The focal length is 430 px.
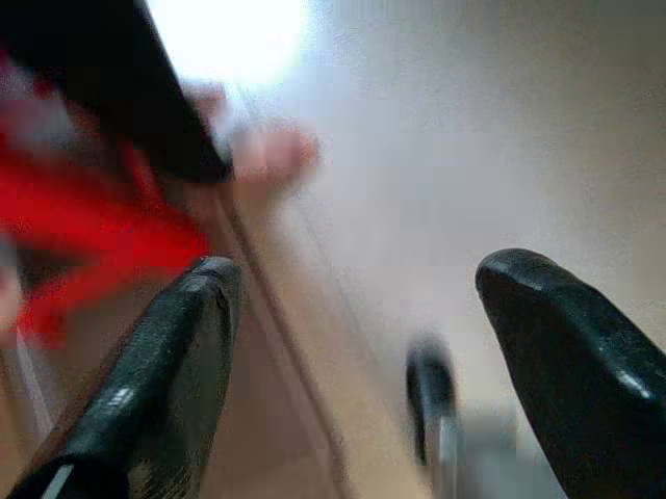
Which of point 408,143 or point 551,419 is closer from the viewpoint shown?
point 551,419

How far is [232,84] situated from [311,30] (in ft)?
0.536

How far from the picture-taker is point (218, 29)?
74.8cm

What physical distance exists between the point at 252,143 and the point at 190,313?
66.8 cm

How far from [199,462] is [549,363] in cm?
6.3

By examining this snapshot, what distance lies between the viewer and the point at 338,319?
66.3 cm

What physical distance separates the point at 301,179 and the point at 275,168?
46 millimetres

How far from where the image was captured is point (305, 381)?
26.10 inches

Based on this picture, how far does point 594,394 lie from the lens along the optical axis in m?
0.063

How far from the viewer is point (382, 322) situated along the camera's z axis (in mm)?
651

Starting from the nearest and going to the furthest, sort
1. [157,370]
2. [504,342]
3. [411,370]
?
1. [157,370]
2. [504,342]
3. [411,370]

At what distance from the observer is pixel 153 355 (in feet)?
0.200

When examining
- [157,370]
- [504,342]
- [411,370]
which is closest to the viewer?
[157,370]

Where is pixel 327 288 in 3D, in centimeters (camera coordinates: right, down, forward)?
(-1.4, 6.3, 67.2)

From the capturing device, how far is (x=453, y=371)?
0.628 metres

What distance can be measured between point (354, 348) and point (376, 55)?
18.78 inches

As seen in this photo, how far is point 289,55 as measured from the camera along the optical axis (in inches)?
28.33

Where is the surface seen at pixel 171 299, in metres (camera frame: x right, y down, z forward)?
(-0.029, 0.009, 0.074)

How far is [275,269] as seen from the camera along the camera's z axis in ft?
2.275

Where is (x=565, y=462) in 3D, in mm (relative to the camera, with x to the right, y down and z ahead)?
(39, 36, 72)

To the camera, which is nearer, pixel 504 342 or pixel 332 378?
pixel 504 342

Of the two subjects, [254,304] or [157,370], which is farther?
[254,304]

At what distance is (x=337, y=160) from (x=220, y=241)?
0.786 feet
